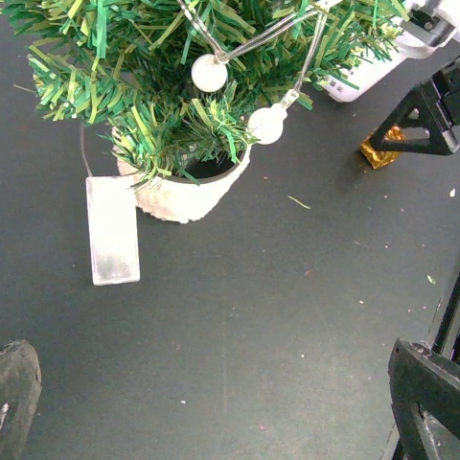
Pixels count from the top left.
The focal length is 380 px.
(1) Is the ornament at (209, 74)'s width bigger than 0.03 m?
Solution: no
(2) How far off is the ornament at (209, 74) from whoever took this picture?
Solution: about 14.3 cm
